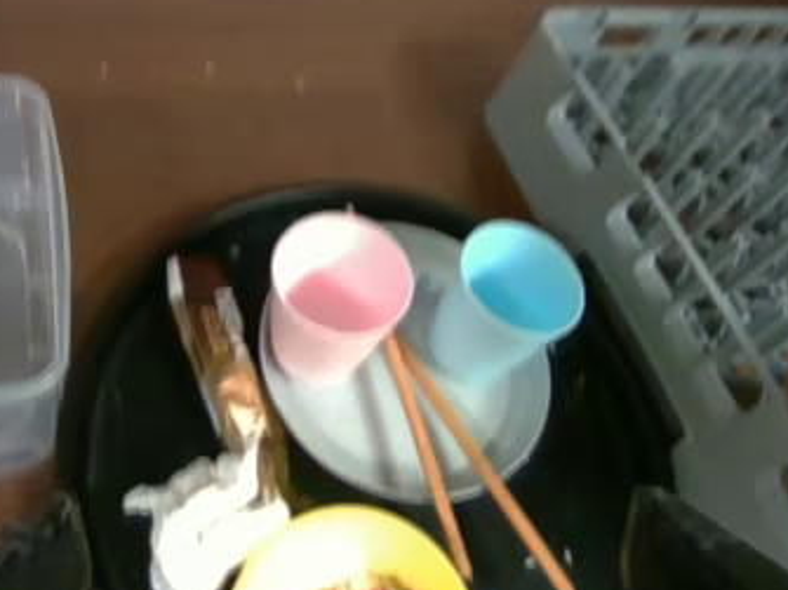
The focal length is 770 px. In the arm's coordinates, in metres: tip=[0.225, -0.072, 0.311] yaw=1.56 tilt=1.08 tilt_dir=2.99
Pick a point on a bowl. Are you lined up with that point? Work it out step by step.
Bowl: at (346, 541)
Spot straight below the gripper: below the image
Error right in the image ≈ 0.074 m
Error up in the image ≈ 0.079 m
Image right, in the arm's axes = (cos(yaw), sin(yaw)) = (cos(1.56), sin(1.56)) = (0.011, 1.000)
Image up, in the arm's axes = (-sin(yaw), cos(yaw)) = (-1.000, 0.011)
Move = error right × image right + error up × image up = 0.074 × (0.011, 1.000) + 0.079 × (-1.000, 0.011) = (-0.078, 0.075) m
Target = tip + move = (0.225, -0.072) + (-0.078, 0.075) = (0.147, 0.003) m
Length of the move = √((-0.078)² + 0.075²) = 0.108 m
Lined up (within 0.02 m)? 0.108 ≥ 0.02, so no
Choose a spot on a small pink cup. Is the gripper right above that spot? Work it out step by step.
Small pink cup: at (342, 269)
Spot straight below the gripper: below the image
Error right in the image ≈ 0.059 m
Error up in the image ≈ 0.222 m
Image right, in the arm's axes = (cos(yaw), sin(yaw)) = (cos(1.56), sin(1.56)) = (0.011, 1.000)
Image up, in the arm's axes = (-sin(yaw), cos(yaw)) = (-1.000, 0.011)
Move = error right × image right + error up × image up = 0.059 × (0.011, 1.000) + 0.222 × (-1.000, 0.011) = (-0.221, 0.061) m
Target = tip + move = (0.225, -0.072) + (-0.221, 0.061) = (0.004, -0.011) m
Length of the move = √((-0.221)² + 0.061²) = 0.229 m
Lined up (within 0.02 m)? 0.229 ≥ 0.02, so no
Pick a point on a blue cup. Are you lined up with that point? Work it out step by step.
Blue cup: at (513, 295)
Spot straight below the gripper: below the image
Error right in the image ≈ 0.170 m
Error up in the image ≈ 0.229 m
Image right, in the arm's axes = (cos(yaw), sin(yaw)) = (cos(1.56), sin(1.56)) = (0.011, 1.000)
Image up, in the arm's axes = (-sin(yaw), cos(yaw)) = (-1.000, 0.011)
Move = error right × image right + error up × image up = 0.170 × (0.011, 1.000) + 0.229 × (-1.000, 0.011) = (-0.227, 0.173) m
Target = tip + move = (0.225, -0.072) + (-0.227, 0.173) = (-0.002, 0.101) m
Length of the move = √((-0.227)² + 0.173²) = 0.285 m
Lined up (within 0.02 m)? 0.285 ≥ 0.02, so no
